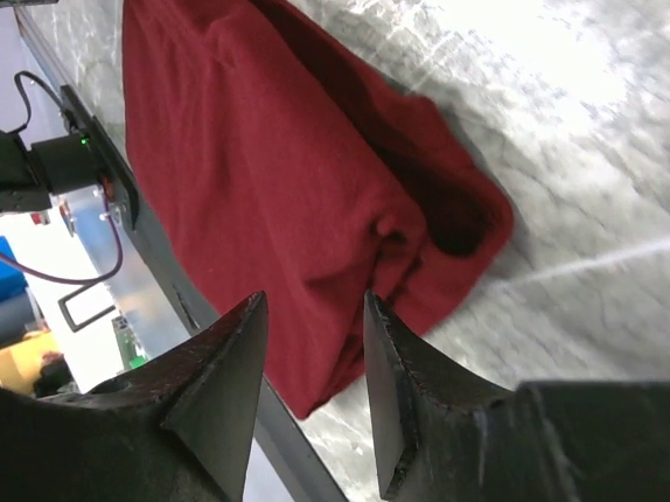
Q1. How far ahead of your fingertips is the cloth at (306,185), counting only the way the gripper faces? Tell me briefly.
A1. Around 1.4 inches to go.

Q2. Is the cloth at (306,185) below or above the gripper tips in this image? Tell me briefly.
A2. In the image, the cloth at (306,185) is above the gripper tips.

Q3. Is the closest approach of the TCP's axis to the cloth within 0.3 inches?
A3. No

